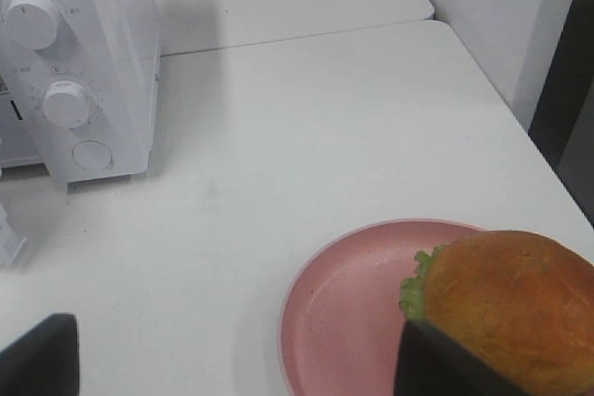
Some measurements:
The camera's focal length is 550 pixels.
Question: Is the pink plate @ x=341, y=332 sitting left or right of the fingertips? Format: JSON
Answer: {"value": "right"}

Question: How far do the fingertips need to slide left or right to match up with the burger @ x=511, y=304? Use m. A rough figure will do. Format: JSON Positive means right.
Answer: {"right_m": 0.13}

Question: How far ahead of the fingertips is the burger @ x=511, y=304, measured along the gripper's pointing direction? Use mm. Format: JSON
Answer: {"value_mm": 134}

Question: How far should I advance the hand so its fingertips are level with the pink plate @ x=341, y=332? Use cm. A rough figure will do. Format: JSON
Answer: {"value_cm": 23}

